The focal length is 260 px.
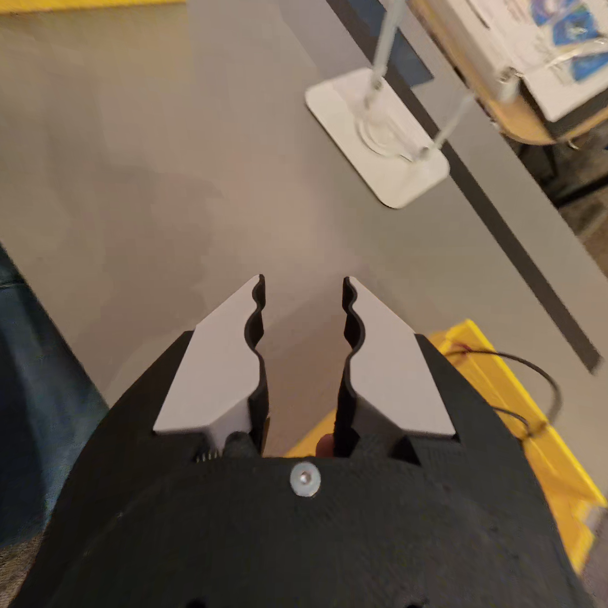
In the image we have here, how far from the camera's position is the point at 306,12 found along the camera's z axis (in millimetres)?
427

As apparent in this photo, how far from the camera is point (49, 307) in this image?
0.246 metres

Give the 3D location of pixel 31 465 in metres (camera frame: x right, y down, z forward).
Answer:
(-0.253, 0.150, 0.237)

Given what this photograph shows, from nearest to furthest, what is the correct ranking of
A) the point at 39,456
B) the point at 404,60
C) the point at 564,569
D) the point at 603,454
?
the point at 564,569 < the point at 39,456 < the point at 603,454 < the point at 404,60

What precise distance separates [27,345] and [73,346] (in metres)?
0.060

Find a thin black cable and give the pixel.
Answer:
[545,374]

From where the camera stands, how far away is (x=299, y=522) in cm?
4.4

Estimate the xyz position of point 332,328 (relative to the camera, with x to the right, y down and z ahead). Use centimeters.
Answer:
(3.5, 3.1, 31.9)

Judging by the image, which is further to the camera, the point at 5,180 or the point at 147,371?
the point at 5,180

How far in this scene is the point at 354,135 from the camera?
15.48 inches

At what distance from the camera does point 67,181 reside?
0.275 metres

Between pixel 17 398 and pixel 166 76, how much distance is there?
0.407 metres

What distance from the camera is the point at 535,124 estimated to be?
0.779 ft

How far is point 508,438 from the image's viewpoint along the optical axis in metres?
0.061

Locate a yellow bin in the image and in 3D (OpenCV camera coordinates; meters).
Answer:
[515, 407], at (0.215, 0.105, 0.259)

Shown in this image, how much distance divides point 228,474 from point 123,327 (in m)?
0.268

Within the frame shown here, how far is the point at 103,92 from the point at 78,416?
37.5cm

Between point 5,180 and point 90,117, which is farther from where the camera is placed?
point 90,117

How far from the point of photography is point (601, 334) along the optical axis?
1.466ft
